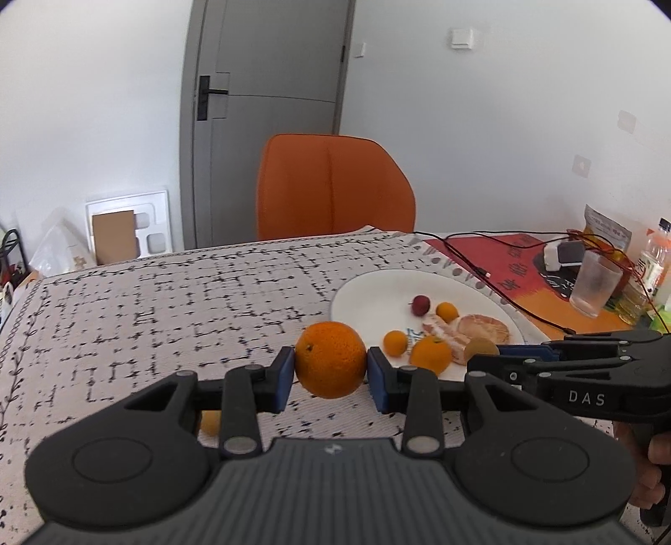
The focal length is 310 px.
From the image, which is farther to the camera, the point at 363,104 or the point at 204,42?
the point at 363,104

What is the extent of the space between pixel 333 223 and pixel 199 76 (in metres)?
1.113

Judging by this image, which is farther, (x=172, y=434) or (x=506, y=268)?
(x=506, y=268)

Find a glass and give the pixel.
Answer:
[594,285]

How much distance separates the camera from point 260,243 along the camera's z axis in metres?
0.491

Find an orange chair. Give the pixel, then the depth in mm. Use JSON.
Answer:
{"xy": [331, 185], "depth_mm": 820}

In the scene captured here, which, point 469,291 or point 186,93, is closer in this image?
point 469,291

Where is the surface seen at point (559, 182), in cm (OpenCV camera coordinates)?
(65.4, -28.1, 69.3)

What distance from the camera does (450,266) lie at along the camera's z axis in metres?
0.477

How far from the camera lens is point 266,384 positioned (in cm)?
10.0

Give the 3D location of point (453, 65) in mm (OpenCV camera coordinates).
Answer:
(454, -802, 902)

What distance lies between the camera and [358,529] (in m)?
0.038

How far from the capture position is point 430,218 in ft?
3.989

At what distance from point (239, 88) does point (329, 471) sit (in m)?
1.677

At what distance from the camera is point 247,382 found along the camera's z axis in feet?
0.291

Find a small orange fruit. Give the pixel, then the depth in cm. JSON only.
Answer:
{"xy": [209, 421], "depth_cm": 19.5}

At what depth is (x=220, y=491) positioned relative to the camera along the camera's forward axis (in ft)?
0.144

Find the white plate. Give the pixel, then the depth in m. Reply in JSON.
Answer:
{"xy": [378, 289], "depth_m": 0.359}

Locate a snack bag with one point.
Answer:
[606,227]

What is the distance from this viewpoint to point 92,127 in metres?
1.039

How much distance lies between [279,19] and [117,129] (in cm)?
99.0

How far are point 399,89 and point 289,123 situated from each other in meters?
0.629
